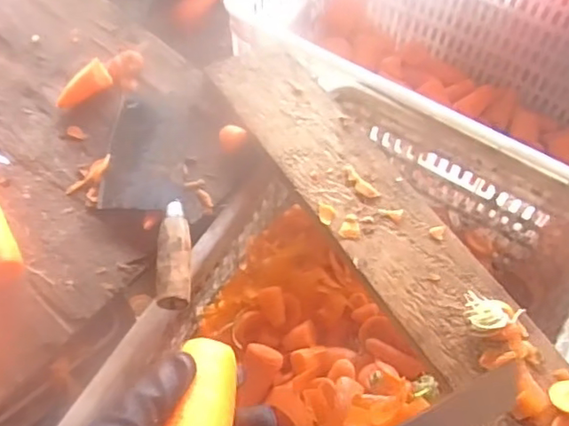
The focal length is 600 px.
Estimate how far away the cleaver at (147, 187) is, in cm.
58.8
